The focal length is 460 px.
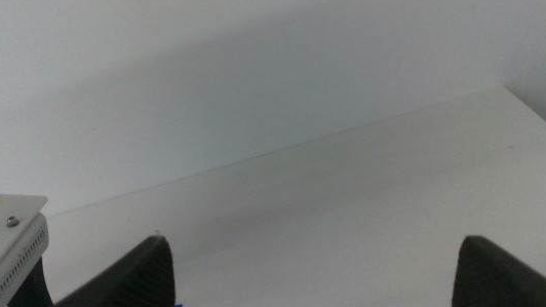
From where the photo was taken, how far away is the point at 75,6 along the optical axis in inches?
22.47

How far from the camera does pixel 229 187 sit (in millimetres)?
620

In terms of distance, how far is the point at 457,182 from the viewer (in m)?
0.454

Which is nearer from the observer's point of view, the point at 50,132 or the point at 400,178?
the point at 400,178

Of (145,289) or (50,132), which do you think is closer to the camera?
(145,289)

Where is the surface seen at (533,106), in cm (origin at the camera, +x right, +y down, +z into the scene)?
(34.9, -6.3, 61.8)

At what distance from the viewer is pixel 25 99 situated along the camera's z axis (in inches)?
24.85

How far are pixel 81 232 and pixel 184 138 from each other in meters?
0.193

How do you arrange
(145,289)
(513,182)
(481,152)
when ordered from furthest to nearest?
1. (481,152)
2. (513,182)
3. (145,289)

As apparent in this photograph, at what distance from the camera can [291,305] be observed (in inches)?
15.11

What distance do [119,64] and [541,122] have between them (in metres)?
0.508

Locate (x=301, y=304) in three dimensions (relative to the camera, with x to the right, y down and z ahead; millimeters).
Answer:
(23, 123, 381)

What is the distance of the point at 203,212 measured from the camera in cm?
58.5

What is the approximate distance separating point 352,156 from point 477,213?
0.195 m

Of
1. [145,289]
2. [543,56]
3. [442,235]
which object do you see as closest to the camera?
[145,289]

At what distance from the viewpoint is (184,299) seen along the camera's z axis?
0.439 metres

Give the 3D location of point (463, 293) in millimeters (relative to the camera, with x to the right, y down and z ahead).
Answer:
(46, 34, 113)

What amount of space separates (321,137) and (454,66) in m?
0.195

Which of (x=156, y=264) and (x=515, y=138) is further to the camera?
(x=515, y=138)

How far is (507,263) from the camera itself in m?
0.098

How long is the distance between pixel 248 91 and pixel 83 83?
218 millimetres

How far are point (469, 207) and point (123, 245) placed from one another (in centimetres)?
39.9

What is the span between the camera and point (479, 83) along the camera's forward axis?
23.79 inches
